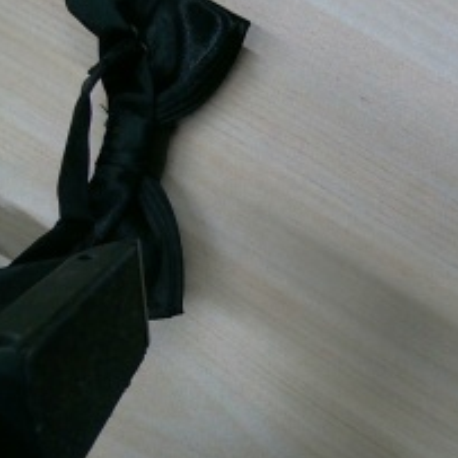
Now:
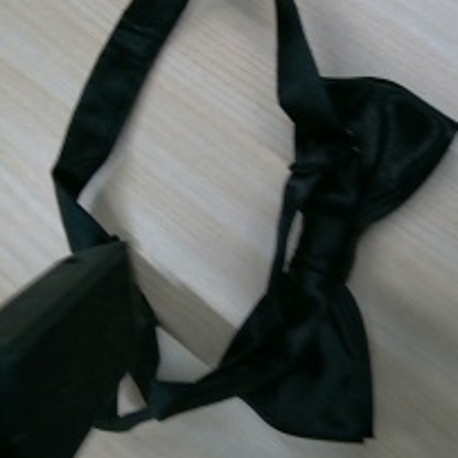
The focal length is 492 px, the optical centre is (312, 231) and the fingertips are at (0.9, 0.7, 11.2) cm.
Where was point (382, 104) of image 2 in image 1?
[175, 8]
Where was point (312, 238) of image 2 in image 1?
[114, 134]
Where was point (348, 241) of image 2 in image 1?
[154, 139]
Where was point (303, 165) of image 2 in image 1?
[96, 66]
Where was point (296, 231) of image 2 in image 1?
[99, 130]
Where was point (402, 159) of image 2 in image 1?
[197, 56]
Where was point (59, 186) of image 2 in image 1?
out of view
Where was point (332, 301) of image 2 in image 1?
[139, 192]
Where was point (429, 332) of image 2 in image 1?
[242, 220]
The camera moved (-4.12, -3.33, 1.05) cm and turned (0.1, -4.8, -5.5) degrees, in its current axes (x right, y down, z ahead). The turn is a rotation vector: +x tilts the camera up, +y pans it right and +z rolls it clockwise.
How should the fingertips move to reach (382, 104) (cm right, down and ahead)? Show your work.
Match in image 1: (175, 8)
Lens distortion: small
Without the rotation = (175, 8) rotated by (-0.1, 4.8, 5.5) degrees = (240, 3)
Shift in x = 240 - 382 = -142 px
Pixels from centre = 240 - 312 = -72 px
Depth = (focal length * move right - pixels from centre * move ahead) / shift = (492 * (-4.12) - (-72) * 1.05) / (-142) = (-2027.04 - (-75.6)) / (-142) = -1951.44 / (-142) = 13.7 cm
Right of the camera = (x - centre x) * depth / focal length = (382 - 312) * 13.7 / 492 = 1.9 cm
Down from the camera = (y - centre y) * depth / focal length = (104 - 231) * 13.7 / 492 = -3.5 cm
From the fingertips = (right, down, depth) - fingertips = (1.9, -3.5, 13.7) - (0.9, 0.7, 11.2) = (1.0, -4.2, 2.5) cm
Between the fingers? no
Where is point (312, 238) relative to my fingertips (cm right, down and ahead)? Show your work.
Match in image 1: (114, 134)
Lens distortion: small
Without the rotation = (114, 134) rotated by (-0.1, 4.8, 5.5) degrees = (170, 122)
Shift in x = 170 - 312 = -142 px
Pixels from centre = 170 - 312 = -142 px
Depth = (focal length * move right - pixels from centre * move ahead) / shift = (492 * (-4.12) - (-142) * 1.05) / (-142) = (-2027.04 - (-149.1)) / (-142) = -1877.94 / (-142) = 13.2 cm
Right of the camera = (x - centre x) * depth / focal length = (312 - 312) * 13.2 / 492 = 0.0 cm
Down from the camera = (y - centre y) * depth / focal length = (238 - 231) * 13.2 / 492 = 0.2 cm
From the fingertips = (right, down, depth) - fingertips = (0.0, 0.2, 13.2) - (0.9, 0.7, 11.2) = (-0.9, -0.5, 2.0) cm
Between the fingers? no
